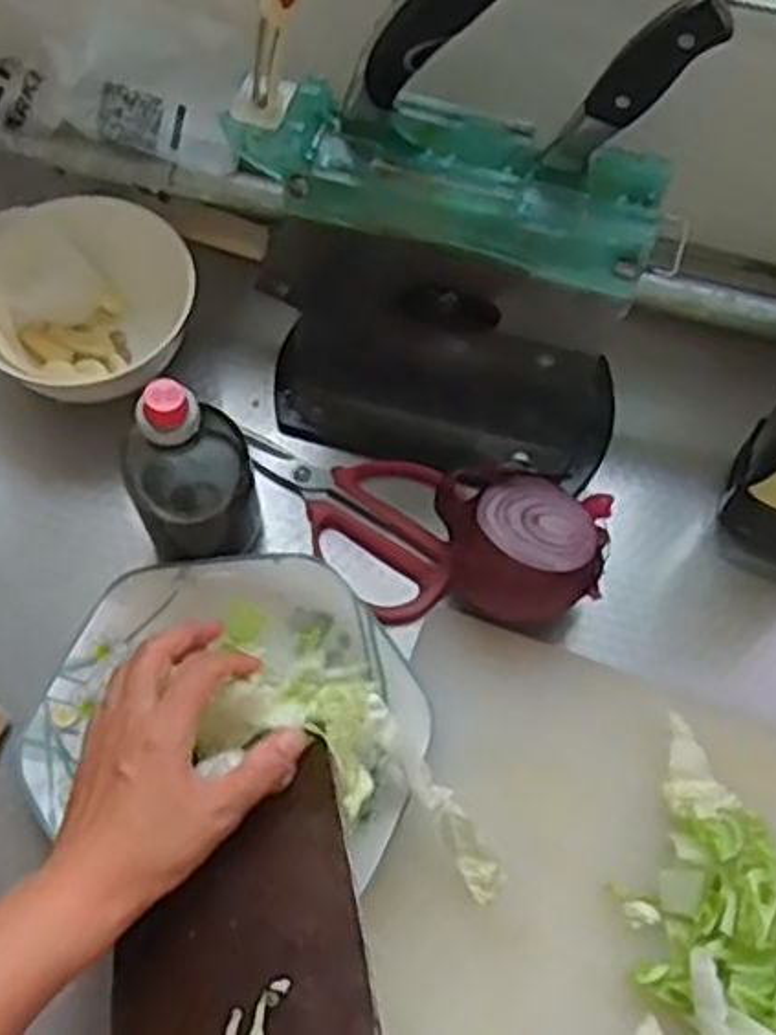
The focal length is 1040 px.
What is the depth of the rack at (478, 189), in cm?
50.8
